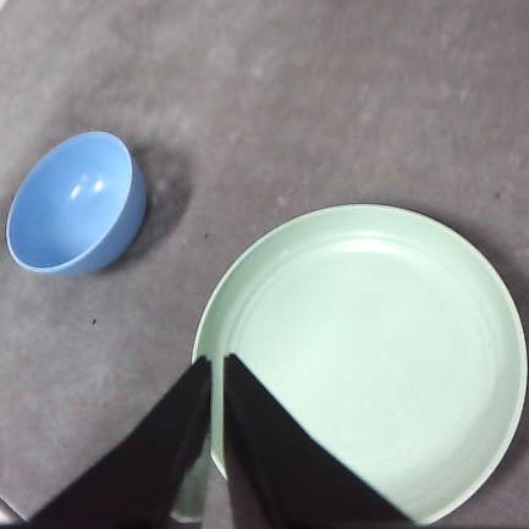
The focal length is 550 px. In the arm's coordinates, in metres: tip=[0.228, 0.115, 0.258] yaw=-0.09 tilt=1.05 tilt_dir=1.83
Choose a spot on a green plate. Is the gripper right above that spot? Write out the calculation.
Green plate: at (364, 310)
Spot straight below the gripper: (431, 506)
Offset right in the picture ~ -0.020 m
Offset up in the picture ~ 0.117 m
Picture right, in the arm's axes = (cos(yaw), sin(yaw)) = (cos(-0.09), sin(-0.09)) = (0.996, -0.090)
Picture up, in the arm's axes = (-sin(yaw), cos(yaw)) = (0.090, 0.996)
Move = offset right * picture right + offset up * picture up = -0.020 * (0.996, -0.090) + 0.117 * (0.090, 0.996) = (-0.009, 0.118) m
Goal = tip + move = (0.228, 0.115) + (-0.009, 0.118) = (0.219, 0.233) m
Length of the move = sqrt((-0.009)**2 + 0.118**2) = 0.118 m
Lined up (within 0.02 m)? 0.118 >= 0.02, so no
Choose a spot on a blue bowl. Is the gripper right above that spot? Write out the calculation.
Blue bowl: at (78, 205)
Spot straight below the gripper: (431, 506)
Offset right in the picture ~ -0.266 m
Offset up in the picture ~ 0.274 m
Picture right, in the arm's axes = (cos(yaw), sin(yaw)) = (cos(-0.09), sin(-0.09)) = (0.996, -0.090)
Picture up, in the arm's axes = (-sin(yaw), cos(yaw)) = (0.090, 0.996)
Move = offset right * picture right + offset up * picture up = -0.266 * (0.996, -0.090) + 0.274 * (0.090, 0.996) = (-0.240, 0.297) m
Goal = tip + move = (0.228, 0.115) + (-0.240, 0.297) = (-0.012, 0.412) m
Length of the move = sqrt((-0.240)**2 + 0.297**2) = 0.382 m
Lined up (within 0.02 m)? 0.382 >= 0.02, so no
